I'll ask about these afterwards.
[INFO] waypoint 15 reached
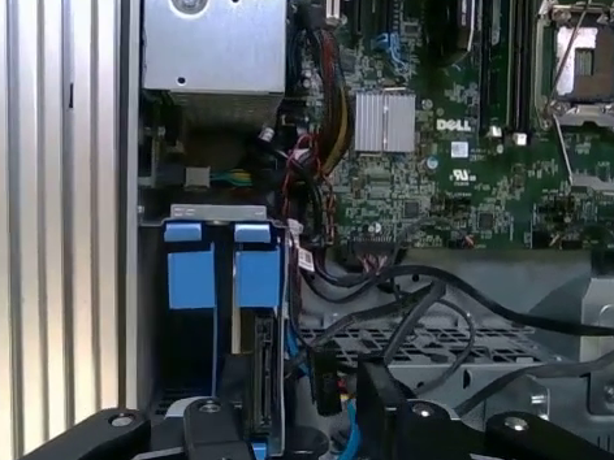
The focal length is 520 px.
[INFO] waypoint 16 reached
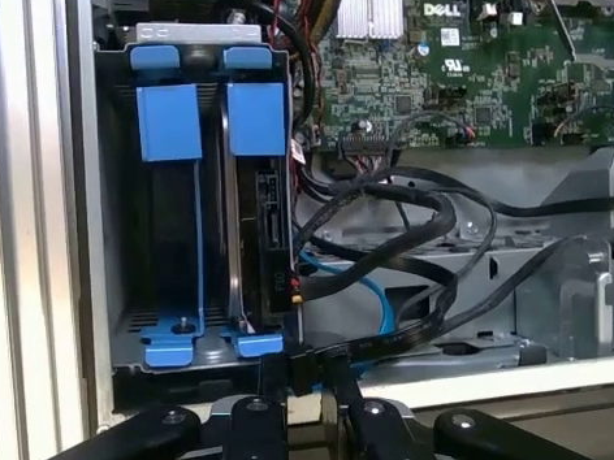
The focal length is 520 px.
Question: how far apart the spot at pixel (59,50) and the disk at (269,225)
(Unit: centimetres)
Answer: about 21.3 cm

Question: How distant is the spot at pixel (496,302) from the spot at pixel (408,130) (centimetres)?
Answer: about 13.4 cm

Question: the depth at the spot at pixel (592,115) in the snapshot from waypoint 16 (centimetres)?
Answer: about 38.3 cm

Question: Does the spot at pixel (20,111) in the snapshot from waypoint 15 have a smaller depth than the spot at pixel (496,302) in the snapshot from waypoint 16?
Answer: no

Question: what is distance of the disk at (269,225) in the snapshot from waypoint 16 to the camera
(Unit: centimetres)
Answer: about 19.2 cm

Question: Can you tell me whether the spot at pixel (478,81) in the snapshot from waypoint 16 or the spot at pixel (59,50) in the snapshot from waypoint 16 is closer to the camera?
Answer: the spot at pixel (59,50) in the snapshot from waypoint 16

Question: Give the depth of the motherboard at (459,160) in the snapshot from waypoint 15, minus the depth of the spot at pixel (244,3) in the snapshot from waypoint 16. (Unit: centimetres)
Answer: 15.0 cm

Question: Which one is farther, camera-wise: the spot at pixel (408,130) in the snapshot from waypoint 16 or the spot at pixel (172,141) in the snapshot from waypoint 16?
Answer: the spot at pixel (408,130) in the snapshot from waypoint 16

